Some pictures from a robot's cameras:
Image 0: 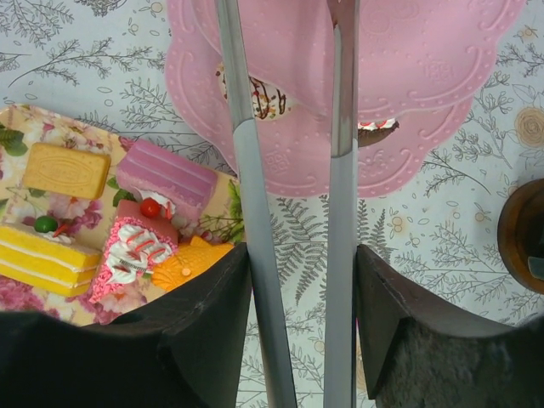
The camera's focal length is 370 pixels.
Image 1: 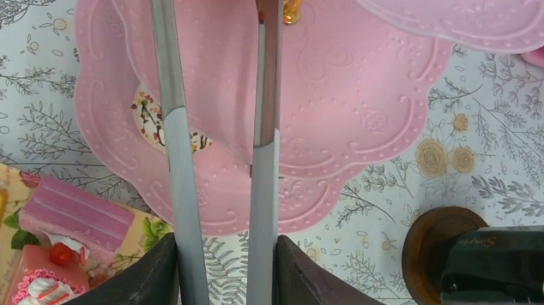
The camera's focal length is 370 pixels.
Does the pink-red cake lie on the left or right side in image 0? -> Left.
